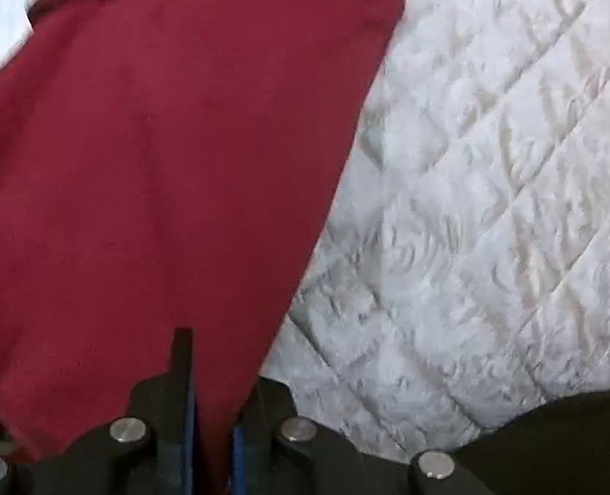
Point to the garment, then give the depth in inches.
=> <135, 137>, 8.2 inches
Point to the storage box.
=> I don't see the storage box anywhere in the frame.
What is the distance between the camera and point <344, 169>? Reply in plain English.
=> Maybe 7.6 inches.
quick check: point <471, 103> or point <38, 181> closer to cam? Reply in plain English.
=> Going with point <471, 103>.
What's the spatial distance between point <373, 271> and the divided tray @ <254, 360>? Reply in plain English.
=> I don't see a divided tray.
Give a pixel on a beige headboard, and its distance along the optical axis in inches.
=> I can't tell, because I don't see any beige headboard.
